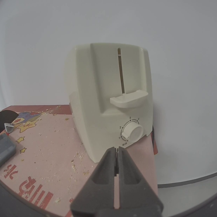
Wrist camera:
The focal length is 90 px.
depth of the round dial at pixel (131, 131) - 4.7 inches.
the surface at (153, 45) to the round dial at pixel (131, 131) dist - 11.3 inches.
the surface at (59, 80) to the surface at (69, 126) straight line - 10.4 inches.
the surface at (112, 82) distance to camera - 4.1 inches.
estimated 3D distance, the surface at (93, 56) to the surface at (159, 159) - 21.0 inches.
